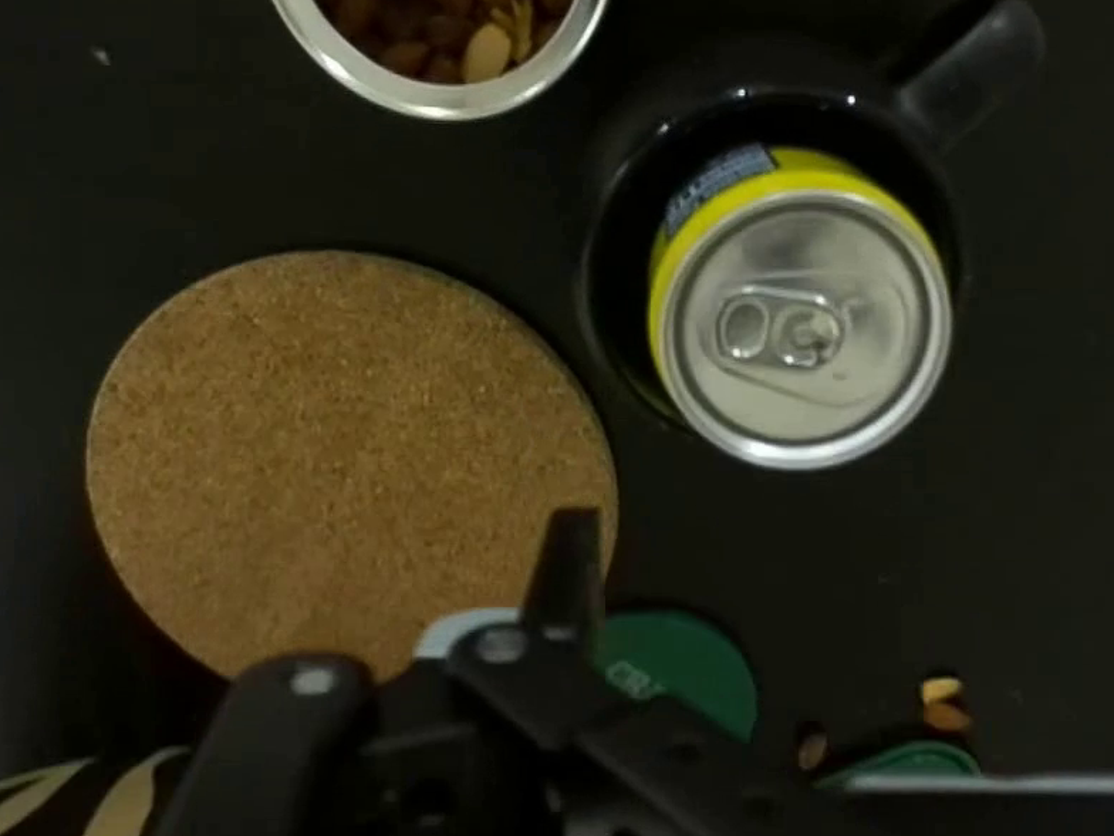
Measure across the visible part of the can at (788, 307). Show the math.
Actual span ≈ 6.0 cm
Edges: (648, 307), (949, 307)
Span in the image = 949 - 648 = 301 px
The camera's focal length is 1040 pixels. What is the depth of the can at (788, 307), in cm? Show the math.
Depth = focal length · actual span / span in the image = 1040 · 6.0 / 301 = 20.7 cm
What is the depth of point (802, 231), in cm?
20.1
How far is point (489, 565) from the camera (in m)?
0.382
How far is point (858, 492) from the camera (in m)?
0.382
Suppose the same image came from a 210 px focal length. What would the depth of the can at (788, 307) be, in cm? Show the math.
Depth = focal length · actual span / span in the image = 210 · 6.0 / 301 = 4.2 cm
